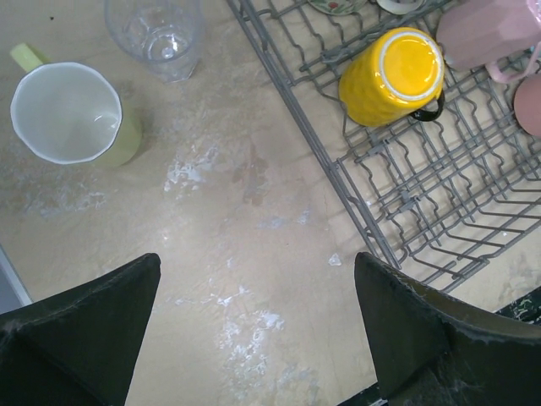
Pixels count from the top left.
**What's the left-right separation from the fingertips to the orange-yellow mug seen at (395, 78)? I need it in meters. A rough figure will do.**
0.13 m right

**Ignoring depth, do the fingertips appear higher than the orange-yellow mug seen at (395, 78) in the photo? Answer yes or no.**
no

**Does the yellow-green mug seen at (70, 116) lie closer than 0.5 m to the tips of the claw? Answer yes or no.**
yes

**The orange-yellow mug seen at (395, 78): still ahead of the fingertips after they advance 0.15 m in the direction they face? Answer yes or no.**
yes

